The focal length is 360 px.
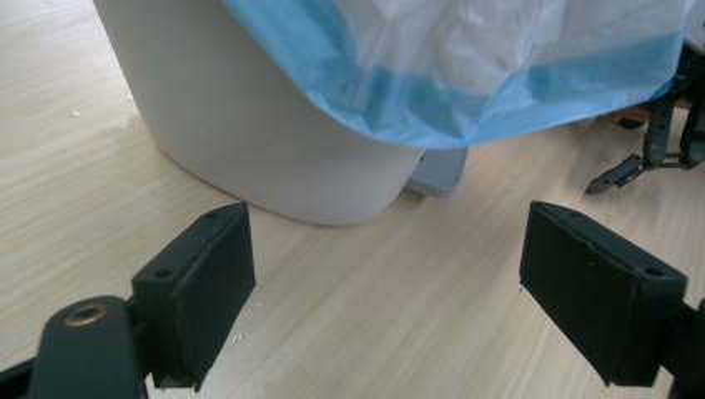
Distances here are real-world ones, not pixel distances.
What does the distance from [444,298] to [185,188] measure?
0.17 m

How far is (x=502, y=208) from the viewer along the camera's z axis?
0.864 feet

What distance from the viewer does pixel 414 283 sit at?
215mm

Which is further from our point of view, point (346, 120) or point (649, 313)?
point (346, 120)

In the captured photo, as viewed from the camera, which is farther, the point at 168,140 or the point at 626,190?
the point at 626,190

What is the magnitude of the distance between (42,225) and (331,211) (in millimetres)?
154

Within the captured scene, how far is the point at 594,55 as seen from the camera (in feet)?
0.35

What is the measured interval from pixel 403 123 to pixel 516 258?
172 millimetres

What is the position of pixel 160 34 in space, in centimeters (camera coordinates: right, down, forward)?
(-7.9, -6.8, 14.8)

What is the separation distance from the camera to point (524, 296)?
0.738ft

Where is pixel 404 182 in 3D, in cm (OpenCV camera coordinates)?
(3.1, -1.1, 21.6)

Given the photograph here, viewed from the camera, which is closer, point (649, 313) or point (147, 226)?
point (649, 313)

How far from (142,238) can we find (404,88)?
0.17 m

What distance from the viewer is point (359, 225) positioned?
0.757 ft

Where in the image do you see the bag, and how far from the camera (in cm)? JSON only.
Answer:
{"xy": [464, 75], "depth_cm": 10.1}

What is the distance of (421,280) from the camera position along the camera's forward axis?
0.22m

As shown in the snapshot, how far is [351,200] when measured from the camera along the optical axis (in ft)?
0.66

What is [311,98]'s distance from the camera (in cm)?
10.2
